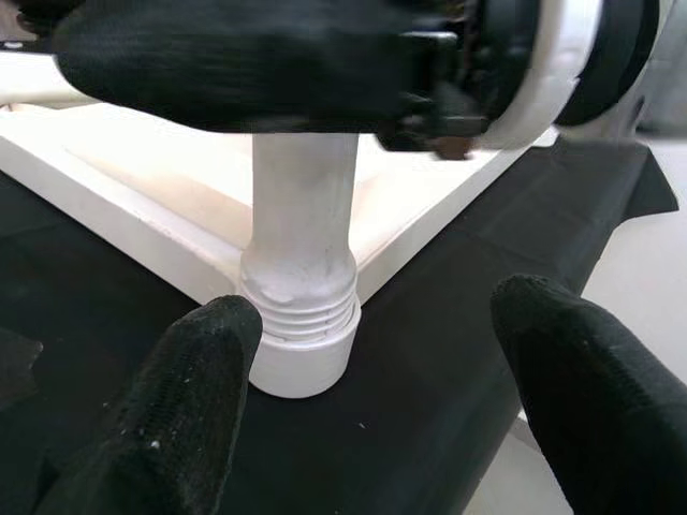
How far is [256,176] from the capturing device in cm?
14.9

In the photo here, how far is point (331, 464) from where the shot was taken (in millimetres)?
191

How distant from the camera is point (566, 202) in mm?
447

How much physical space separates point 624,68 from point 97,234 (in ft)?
0.918

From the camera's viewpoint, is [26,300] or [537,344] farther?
[26,300]

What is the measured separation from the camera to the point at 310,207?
0.483 ft

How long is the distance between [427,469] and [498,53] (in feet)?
0.585

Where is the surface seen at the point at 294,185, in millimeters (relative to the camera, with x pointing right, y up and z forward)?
(-16, 23, 141)

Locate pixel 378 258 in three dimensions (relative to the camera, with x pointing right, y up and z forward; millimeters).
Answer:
(20, -1, 257)

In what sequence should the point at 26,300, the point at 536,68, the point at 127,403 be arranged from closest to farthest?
the point at 127,403 → the point at 536,68 → the point at 26,300

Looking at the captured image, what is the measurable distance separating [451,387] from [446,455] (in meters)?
0.038

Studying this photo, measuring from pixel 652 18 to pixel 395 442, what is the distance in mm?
184

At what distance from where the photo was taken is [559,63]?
90mm

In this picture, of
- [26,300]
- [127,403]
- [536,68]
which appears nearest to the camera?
[127,403]

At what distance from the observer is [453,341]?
0.258 metres

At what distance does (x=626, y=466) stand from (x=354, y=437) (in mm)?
156

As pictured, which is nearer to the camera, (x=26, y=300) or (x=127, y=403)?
(x=127, y=403)

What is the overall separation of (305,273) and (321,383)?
0.066 m

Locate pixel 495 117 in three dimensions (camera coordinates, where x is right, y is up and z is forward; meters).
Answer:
(0.034, 0.032, 0.099)

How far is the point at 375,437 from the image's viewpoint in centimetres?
20.5

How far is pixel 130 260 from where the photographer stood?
25.9cm

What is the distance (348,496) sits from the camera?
18.3cm

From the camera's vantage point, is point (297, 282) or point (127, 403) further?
point (297, 282)
